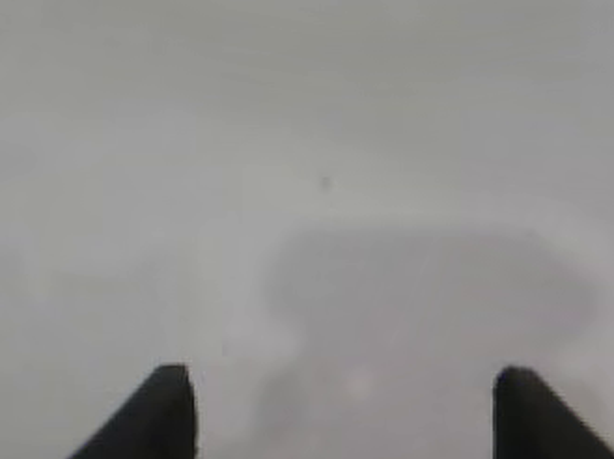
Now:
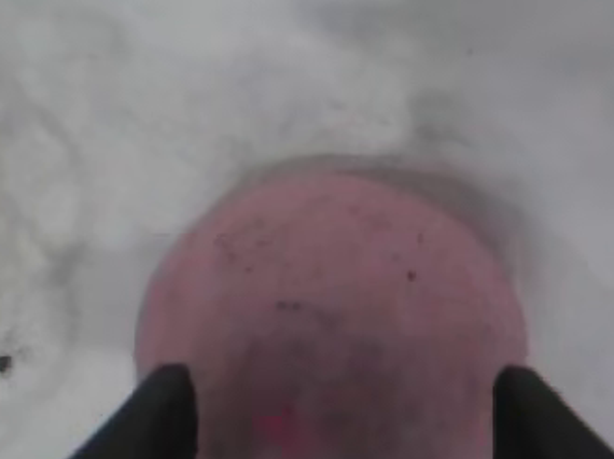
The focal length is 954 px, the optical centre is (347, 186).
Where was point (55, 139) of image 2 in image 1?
out of view
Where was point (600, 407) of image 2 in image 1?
out of view
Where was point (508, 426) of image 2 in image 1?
on the gripper
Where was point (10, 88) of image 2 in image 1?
out of view
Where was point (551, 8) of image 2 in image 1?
out of view
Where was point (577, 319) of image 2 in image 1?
out of view
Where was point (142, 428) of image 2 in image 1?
on the gripper
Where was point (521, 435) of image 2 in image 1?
on the gripper
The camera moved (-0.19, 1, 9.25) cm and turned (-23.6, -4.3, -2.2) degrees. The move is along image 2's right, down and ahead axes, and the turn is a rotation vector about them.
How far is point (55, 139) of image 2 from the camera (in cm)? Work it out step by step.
In image 1: out of view, so can't triangulate
Depth by eye ≈ 16.8 cm
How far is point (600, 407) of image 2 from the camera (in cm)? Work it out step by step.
In image 1: out of view, so can't triangulate
Depth by eye ≈ 15.8 cm
